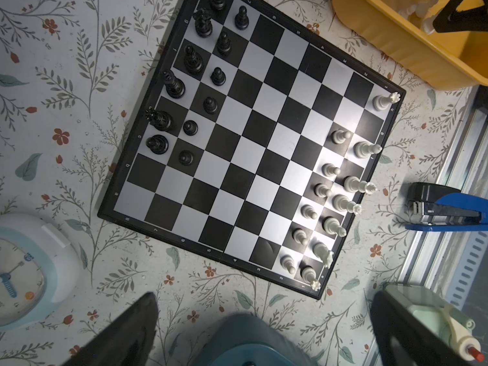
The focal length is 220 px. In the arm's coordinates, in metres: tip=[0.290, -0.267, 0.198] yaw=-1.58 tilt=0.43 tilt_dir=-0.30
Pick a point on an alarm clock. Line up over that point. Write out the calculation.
Alarm clock: at (16, 261)
Spot straight below the gripper: (243, 217)
Gap right in the picture ≈ -0.227 m
Gap up in the picture ≈ -0.030 m
Picture right, in the arm's axes = (cos(yaw), sin(yaw)) = (cos(-1.58), sin(-1.58)) = (-0.009, -1.000)
Picture up, in the arm's axes = (-sin(yaw), cos(yaw)) = (1.000, -0.009)
Move = gap right × picture right + gap up × picture up = -0.227 × (-0.009, -1.000) + (-0.030) × (1.000, -0.009) = (-0.028, 0.227) m
Target = tip + move = (0.290, -0.267) + (-0.028, 0.227) = (0.262, -0.040) m
Length of the move = √((-0.028)² + 0.227²) = 0.229 m
Lined up already (within 0.02 m)? 0.229 ≥ 0.02, so no
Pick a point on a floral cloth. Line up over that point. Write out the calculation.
Floral cloth: at (55, 49)
Spot straight below the gripper: (243, 217)
Gap right in the picture ≈ -0.198 m
Gap up in the picture ≈ 0.175 m
Picture right, in the arm's axes = (cos(yaw), sin(yaw)) = (cos(-1.58), sin(-1.58)) = (-0.009, -1.000)
Picture up, in the arm's axes = (-sin(yaw), cos(yaw)) = (1.000, -0.009)
Move = gap right × picture right + gap up × picture up = -0.198 × (-0.009, -1.000) + 0.175 × (1.000, -0.009) = (0.177, 0.196) m
Target = tip + move = (0.290, -0.267) + (0.177, 0.196) = (0.467, -0.071) m
Length of the move = √(0.177² + 0.196²) = 0.264 m
Lined up already (within 0.02 m)? 0.264 ≥ 0.02, so no
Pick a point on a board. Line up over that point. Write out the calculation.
Board: at (221, 207)
Spot straight below the gripper: (243, 217)
Gap right in the picture ≈ -0.025 m
Gap up in the picture ≈ 0.012 m
Picture right, in the arm's axes = (cos(yaw), sin(yaw)) = (cos(-1.58), sin(-1.58)) = (-0.009, -1.000)
Picture up, in the arm's axes = (-sin(yaw), cos(yaw)) = (1.000, -0.009)
Move = gap right × picture right + gap up × picture up = -0.025 × (-0.009, -1.000) + 0.012 × (1.000, -0.009) = (0.012, 0.025) m
Target = tip + move = (0.290, -0.267) + (0.012, 0.025) = (0.302, -0.242) m
Length of the move = √(0.012² + 0.025²) = 0.028 m
Lined up already (within 0.02 m)? 0.028 ≥ 0.02, so no
